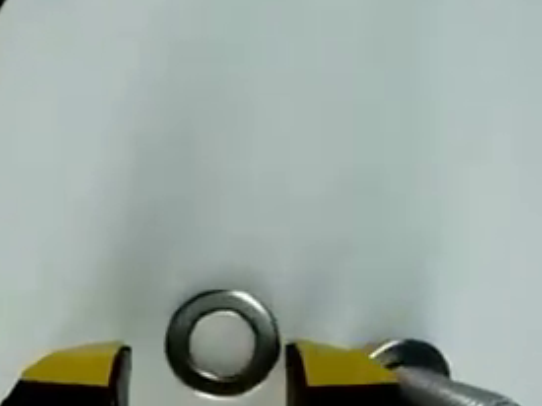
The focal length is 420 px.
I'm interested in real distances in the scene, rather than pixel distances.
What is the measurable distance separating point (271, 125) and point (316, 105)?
0.76 inches

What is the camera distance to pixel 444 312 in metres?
0.139

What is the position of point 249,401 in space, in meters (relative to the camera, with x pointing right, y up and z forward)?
(-0.005, -0.065, 0.127)

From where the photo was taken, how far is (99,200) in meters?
0.137

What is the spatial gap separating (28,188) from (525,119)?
8.24 inches

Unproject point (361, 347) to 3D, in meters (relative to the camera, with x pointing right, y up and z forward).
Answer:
(0.032, -0.049, 0.134)

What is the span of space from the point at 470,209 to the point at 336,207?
0.181 ft

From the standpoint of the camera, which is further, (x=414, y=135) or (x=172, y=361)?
(x=414, y=135)

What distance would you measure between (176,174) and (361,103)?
0.074 metres

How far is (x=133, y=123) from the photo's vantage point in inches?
5.69

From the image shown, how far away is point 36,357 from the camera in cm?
12.2

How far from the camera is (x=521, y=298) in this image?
0.469 ft

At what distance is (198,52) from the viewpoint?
15.3cm

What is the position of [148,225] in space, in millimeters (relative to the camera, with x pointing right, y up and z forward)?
(-41, -8, 137)

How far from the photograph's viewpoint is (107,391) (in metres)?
0.083

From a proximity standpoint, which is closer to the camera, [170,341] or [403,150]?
[170,341]

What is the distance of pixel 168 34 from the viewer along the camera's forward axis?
154 mm

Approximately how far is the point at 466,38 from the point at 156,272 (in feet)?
0.541

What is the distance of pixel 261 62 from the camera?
6.07 inches

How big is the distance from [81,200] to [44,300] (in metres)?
0.039

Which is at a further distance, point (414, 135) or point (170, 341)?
point (414, 135)
